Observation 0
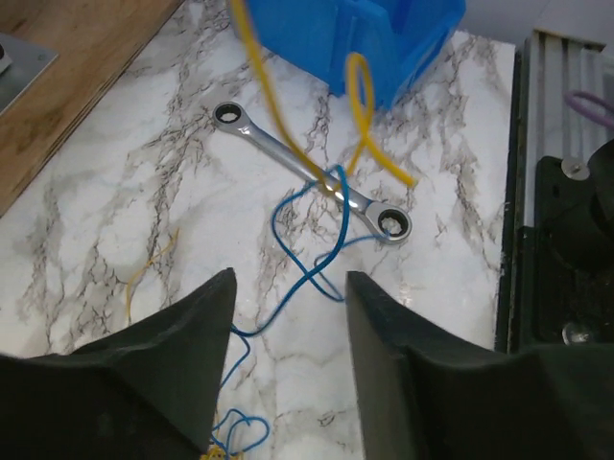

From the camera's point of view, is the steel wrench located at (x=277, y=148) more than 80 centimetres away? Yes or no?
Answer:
No
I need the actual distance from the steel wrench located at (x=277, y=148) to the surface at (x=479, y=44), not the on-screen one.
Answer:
About 30.8 centimetres
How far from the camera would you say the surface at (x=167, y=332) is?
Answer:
About 8.6 centimetres
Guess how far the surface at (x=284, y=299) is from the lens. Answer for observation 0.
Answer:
About 31.9 centimetres
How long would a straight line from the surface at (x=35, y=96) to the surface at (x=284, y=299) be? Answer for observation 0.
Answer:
About 32.2 centimetres
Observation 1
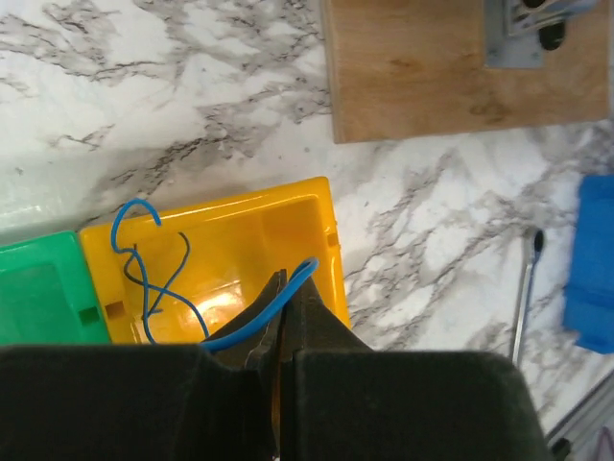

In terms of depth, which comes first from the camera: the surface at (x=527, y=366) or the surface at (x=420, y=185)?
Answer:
The surface at (x=420, y=185)
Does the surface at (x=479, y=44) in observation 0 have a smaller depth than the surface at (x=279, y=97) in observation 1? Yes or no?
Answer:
No
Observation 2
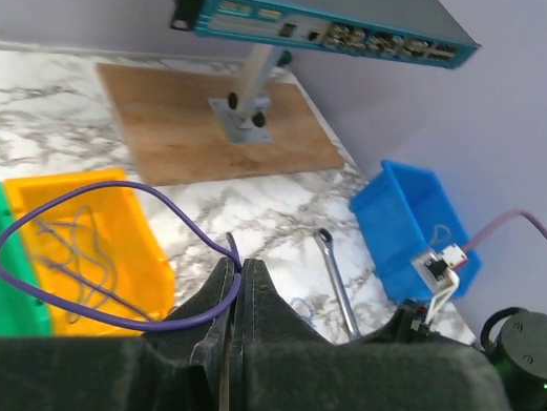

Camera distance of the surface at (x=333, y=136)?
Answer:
About 90.6 centimetres
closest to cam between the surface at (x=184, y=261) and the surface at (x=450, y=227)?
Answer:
The surface at (x=184, y=261)
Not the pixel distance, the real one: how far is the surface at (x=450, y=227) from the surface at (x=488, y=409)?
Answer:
About 80.1 centimetres
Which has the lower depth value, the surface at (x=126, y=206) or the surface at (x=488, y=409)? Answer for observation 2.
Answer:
The surface at (x=488, y=409)
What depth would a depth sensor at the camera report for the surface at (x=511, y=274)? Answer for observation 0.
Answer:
About 34.5 centimetres
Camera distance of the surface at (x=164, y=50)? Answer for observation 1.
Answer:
About 22.6 centimetres
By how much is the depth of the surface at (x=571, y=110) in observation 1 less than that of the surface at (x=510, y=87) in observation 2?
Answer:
25.5 centimetres
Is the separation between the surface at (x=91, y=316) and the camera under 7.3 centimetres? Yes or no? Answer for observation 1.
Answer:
No
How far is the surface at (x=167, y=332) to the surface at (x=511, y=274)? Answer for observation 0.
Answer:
About 34.0 centimetres
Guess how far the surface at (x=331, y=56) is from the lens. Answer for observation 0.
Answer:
About 37.5 centimetres
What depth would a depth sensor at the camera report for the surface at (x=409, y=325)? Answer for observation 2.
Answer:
About 40.1 centimetres
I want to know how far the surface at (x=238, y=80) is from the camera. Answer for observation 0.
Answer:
About 41.6 centimetres
